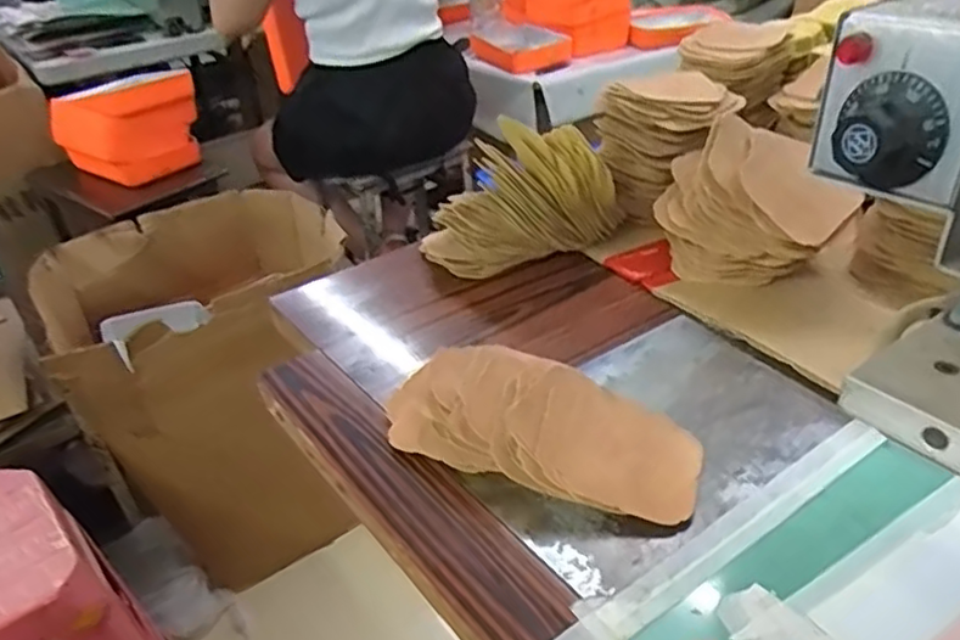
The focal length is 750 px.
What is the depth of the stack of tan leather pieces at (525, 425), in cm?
46.5
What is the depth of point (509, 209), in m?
0.607
